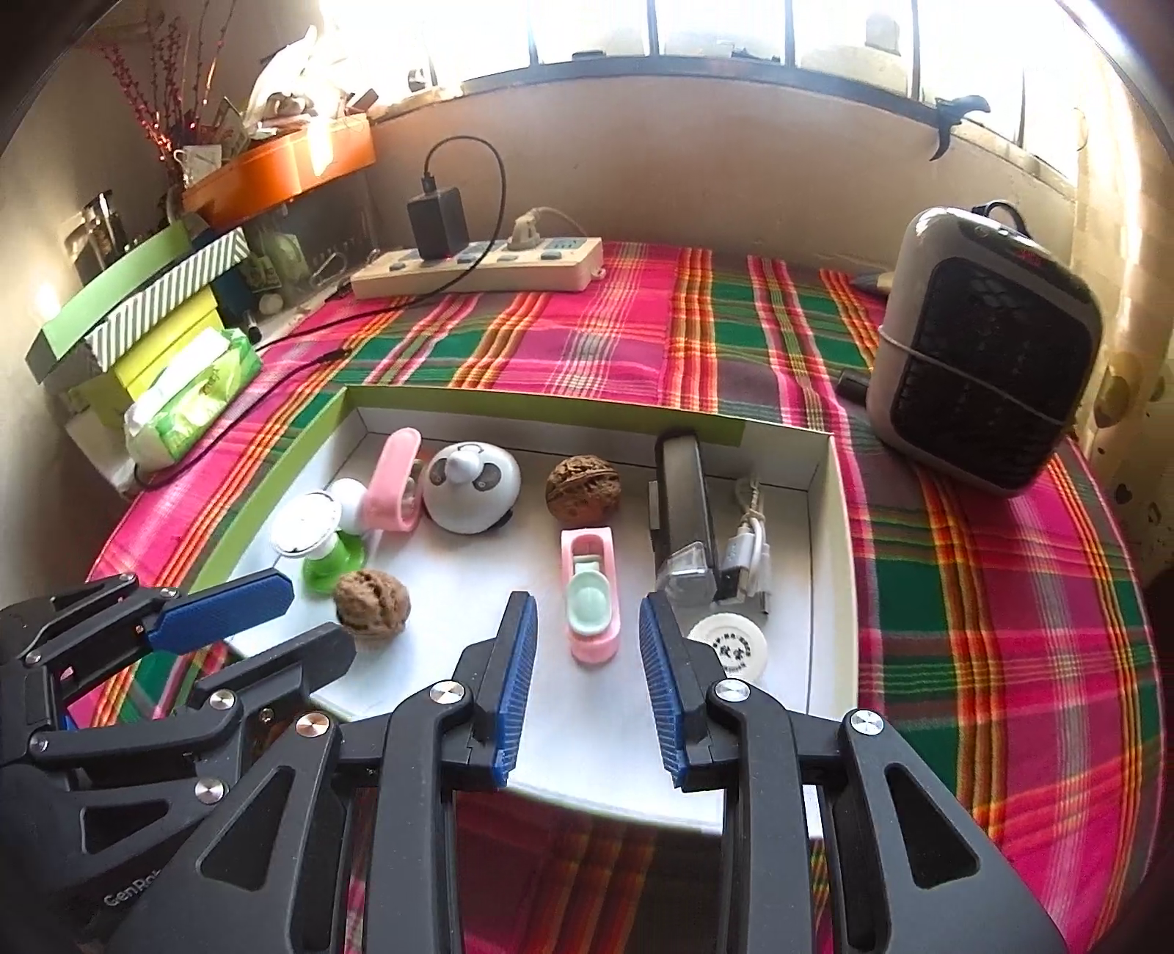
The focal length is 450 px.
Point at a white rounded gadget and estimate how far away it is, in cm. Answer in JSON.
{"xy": [475, 481], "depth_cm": 18.3}
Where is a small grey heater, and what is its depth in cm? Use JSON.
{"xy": [947, 343], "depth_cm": 14.4}
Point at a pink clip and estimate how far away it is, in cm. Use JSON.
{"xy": [393, 498], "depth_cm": 17.8}
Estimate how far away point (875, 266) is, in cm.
36.8
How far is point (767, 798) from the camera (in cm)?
5.2
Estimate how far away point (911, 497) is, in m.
0.182
